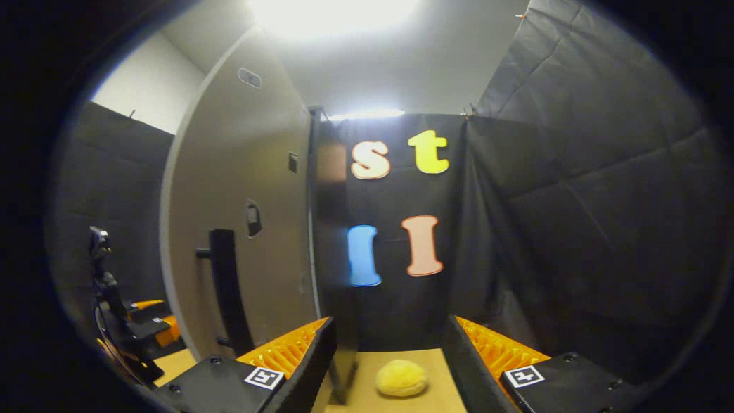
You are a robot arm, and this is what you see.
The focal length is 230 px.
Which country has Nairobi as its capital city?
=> Nairobi is the capital of Kenya.
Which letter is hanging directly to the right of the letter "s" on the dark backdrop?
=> The yellow letter "t".
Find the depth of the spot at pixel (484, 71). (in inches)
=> 40.0 in.
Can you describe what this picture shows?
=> A wide-angle view from a gripper with orange ribbed fingers shows a grey door with a black handle, colourful letters on a dark backdrop, and a fuzzy yellow object on a light brown surface.
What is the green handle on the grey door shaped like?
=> The handle on the grey door is black, not green, and it is shaped like a long vertical bar.
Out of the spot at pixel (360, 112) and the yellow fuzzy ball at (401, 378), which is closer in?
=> The yellow fuzzy ball at (401, 378).
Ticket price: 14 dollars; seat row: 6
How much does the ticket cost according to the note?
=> The ticket costs 14 dollars.
